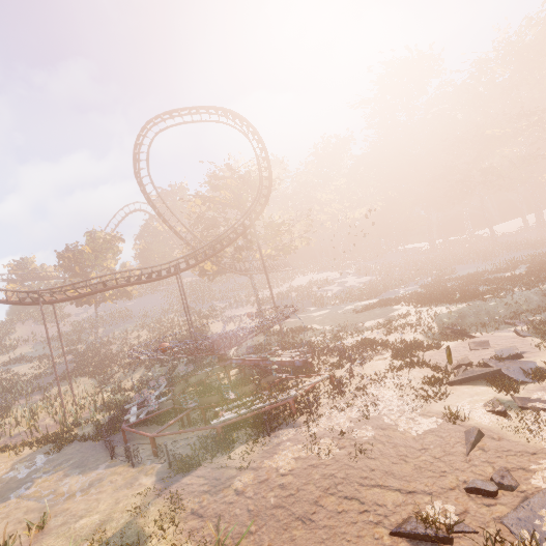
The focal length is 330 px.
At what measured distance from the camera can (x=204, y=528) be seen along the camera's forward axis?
8.52 m

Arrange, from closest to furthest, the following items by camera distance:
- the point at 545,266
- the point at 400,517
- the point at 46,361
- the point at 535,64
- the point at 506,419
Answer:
the point at 400,517
the point at 506,419
the point at 545,266
the point at 46,361
the point at 535,64

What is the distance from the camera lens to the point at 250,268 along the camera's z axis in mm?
42543

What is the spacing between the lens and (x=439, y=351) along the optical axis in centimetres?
1874

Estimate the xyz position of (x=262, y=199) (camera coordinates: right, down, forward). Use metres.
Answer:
(-1.33, -8.65, 38.91)

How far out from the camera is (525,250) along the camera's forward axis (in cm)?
5183

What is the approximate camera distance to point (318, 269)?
71.0 meters

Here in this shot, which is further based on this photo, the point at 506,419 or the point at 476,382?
the point at 476,382

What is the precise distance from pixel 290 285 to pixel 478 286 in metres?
33.5

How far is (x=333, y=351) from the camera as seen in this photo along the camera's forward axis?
2342 cm

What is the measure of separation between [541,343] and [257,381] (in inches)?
522

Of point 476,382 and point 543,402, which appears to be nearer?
point 543,402

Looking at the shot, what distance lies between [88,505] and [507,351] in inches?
723

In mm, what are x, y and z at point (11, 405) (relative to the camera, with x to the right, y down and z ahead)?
(-23455, 11903, 28291)

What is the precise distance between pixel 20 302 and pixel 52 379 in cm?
1426

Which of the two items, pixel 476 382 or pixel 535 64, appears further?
pixel 535 64

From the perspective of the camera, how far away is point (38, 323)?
5876 cm

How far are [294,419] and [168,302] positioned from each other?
5501 centimetres

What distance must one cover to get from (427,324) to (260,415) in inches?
550

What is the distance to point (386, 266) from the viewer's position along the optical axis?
58.4m

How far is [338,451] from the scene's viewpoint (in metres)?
10.5

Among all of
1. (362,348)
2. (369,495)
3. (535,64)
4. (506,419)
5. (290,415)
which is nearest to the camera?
(369,495)

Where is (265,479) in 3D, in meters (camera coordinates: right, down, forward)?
(-0.25, 6.10, 9.88)
